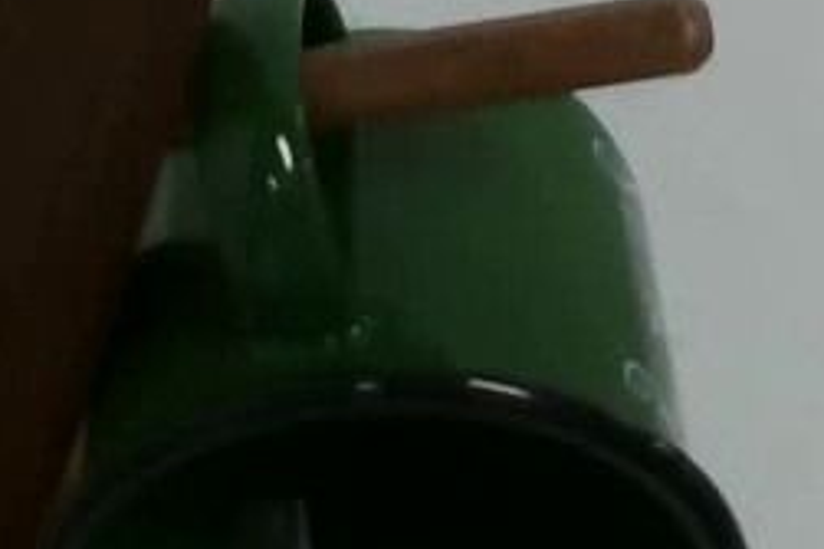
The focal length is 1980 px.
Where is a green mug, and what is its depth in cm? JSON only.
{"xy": [392, 330], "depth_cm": 22.6}
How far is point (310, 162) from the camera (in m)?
0.224
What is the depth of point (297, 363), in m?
0.222
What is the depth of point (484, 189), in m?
0.251
